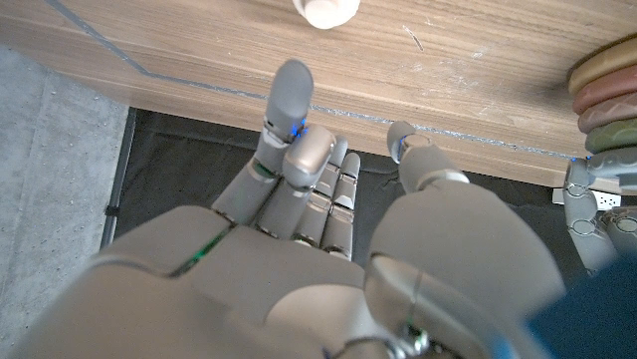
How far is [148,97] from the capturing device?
0.490 m

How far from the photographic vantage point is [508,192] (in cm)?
69.8

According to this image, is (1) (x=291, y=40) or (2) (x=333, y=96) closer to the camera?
(1) (x=291, y=40)

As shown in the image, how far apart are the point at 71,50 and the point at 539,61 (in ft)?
1.945

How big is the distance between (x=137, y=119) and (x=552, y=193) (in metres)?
1.264

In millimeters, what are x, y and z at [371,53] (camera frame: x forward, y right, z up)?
(227, 51, 126)

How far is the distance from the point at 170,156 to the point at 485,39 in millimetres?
705

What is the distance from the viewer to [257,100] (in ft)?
1.306

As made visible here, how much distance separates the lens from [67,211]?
0.505 meters

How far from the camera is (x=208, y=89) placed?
1.279 feet

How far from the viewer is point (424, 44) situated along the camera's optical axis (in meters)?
0.203

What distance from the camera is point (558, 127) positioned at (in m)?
0.315

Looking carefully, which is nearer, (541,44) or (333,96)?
(541,44)

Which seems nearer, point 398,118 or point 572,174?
point 572,174

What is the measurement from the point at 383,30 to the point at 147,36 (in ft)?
0.893

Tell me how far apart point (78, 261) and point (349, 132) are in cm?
72.5

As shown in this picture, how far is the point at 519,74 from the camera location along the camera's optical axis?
22.1cm

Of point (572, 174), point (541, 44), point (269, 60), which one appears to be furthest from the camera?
point (269, 60)

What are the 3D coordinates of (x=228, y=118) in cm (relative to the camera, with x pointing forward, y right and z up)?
(54.1, -22.8, 15.6)

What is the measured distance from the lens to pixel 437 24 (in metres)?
0.180

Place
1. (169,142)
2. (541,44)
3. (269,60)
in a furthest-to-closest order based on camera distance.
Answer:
(169,142)
(269,60)
(541,44)

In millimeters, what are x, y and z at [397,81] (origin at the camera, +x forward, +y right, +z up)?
(268, 91, 118)

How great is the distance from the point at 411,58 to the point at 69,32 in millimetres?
424
